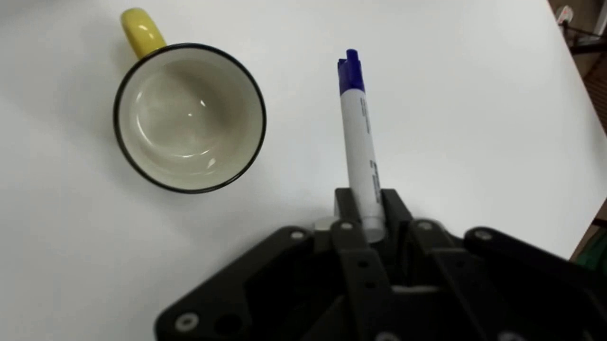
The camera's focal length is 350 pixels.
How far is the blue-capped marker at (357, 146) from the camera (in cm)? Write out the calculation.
Real size ≈ 1.4 cm
Edges: (345, 148), (373, 144)
Size in pixels = √((373 - 345)² + (148 - 144)²) = 28 px
Depth = focal length · real size / size in pixels = 350 · 1.4 / 28 = 17.5 cm
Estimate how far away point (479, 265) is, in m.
0.099
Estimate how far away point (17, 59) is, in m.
0.251
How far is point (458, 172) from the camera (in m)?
0.473
